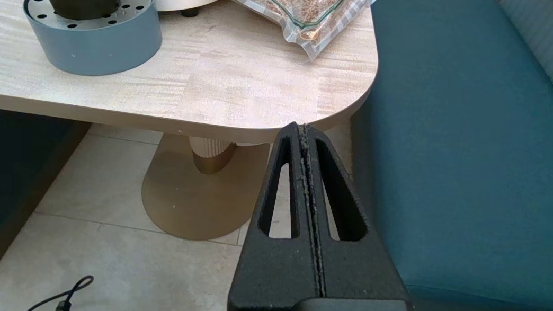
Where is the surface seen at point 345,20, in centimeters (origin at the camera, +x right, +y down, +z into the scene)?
(7.7, -15.3, 38.6)

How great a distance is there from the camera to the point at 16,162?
840 mm

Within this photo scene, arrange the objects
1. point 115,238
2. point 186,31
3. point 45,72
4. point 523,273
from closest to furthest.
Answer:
point 45,72 < point 186,31 < point 523,273 < point 115,238

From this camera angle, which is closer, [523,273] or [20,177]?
[523,273]

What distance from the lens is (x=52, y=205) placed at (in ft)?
3.219

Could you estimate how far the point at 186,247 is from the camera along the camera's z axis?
0.927 m

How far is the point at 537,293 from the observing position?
54.5 cm

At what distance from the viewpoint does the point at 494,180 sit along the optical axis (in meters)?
0.671

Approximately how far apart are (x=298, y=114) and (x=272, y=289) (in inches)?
9.92

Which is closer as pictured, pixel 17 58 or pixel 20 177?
pixel 17 58

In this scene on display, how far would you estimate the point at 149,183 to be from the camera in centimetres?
104.3

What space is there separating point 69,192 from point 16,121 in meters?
0.276

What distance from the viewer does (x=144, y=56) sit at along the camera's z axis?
343 mm

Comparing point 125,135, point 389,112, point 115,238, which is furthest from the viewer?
point 125,135

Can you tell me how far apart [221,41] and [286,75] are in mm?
92

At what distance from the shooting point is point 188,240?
940 millimetres

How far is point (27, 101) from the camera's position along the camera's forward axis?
11.71 inches

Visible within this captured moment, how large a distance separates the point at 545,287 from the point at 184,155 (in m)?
0.953

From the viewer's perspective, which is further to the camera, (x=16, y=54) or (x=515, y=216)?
(x=515, y=216)

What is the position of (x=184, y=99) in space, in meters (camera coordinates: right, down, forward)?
(-0.085, -0.051, 0.312)

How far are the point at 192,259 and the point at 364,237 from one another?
2.950 ft

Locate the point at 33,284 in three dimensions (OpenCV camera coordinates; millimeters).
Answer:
(-617, 328, 843)

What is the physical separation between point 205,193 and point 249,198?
134mm
